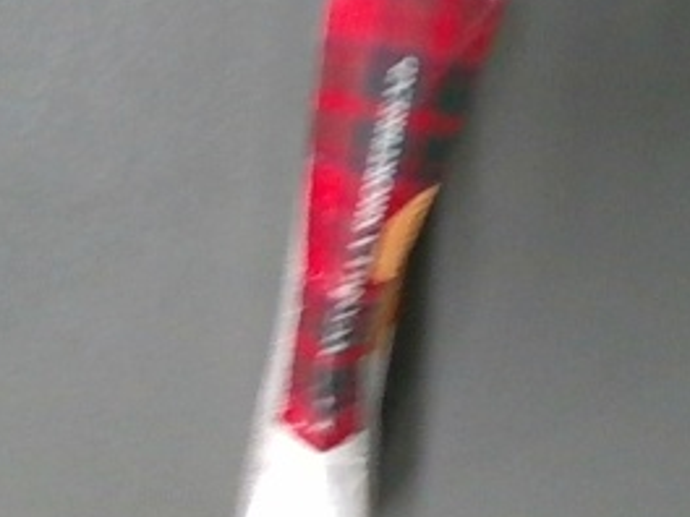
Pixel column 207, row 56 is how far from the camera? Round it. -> 13 inches
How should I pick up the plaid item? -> Grip it gently across its narrow width so that you don't crush it.
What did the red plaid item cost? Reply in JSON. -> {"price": null, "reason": "can't tell from the photo"}
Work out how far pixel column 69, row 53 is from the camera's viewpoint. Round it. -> 13 inches
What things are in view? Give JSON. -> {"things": ["long red and black plaid item with white lettering and a white end", "plain grey surface"]}
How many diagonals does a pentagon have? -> Five diagonals
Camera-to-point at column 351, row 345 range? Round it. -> 11 inches
